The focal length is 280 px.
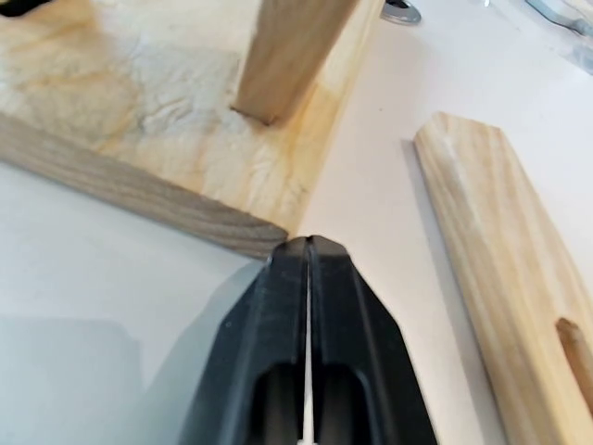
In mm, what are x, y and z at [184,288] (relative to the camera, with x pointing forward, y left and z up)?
(87, 36, -16)

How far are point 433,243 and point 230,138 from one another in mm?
95

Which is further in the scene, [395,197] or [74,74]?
[395,197]

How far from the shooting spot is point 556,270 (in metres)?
0.11

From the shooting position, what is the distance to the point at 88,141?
0.268ft

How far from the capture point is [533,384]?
3.31 inches

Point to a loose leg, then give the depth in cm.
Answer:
(500, 279), 10.0 cm

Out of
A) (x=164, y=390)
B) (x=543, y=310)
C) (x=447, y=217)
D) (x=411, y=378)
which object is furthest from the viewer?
(x=447, y=217)

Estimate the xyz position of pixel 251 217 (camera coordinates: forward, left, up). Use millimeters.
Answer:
(86, 15, 6)

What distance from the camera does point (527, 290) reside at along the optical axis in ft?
0.33

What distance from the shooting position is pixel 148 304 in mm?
84

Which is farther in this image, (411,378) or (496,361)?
(496,361)

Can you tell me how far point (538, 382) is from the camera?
0.08m

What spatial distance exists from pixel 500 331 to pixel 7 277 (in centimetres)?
15.2

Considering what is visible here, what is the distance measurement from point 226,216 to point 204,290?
0.080ft

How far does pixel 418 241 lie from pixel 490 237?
0.086ft

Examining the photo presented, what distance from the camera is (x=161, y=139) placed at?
0.09 meters

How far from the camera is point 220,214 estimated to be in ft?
0.29
